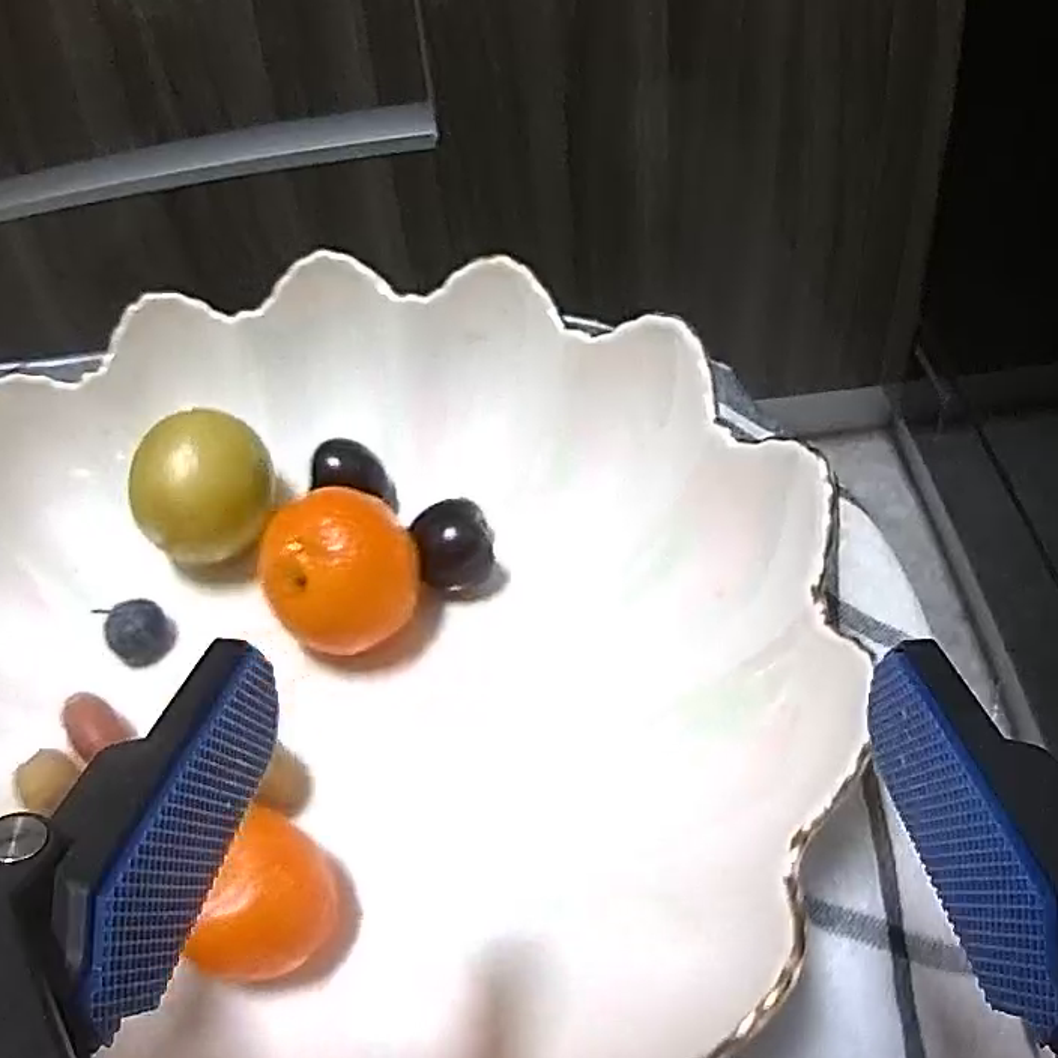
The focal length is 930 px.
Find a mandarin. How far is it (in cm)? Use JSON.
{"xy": [338, 571], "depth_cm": 23.8}
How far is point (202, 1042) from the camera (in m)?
0.17
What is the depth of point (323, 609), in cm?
23.8
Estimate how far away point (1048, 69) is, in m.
0.51
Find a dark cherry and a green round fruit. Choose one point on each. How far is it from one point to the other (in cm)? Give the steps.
Dark cherry: pixel (453, 547), depth ≈ 26.0 cm
Green round fruit: pixel (200, 486), depth ≈ 25.5 cm
Offset across the image ≈ 7.6 cm
Depth offset = 26.0 - 25.5 = 0.5 cm
Distance = √(offset across the image² + depth offset²) = √(7.6² + 0.5²) = 7.6 cm
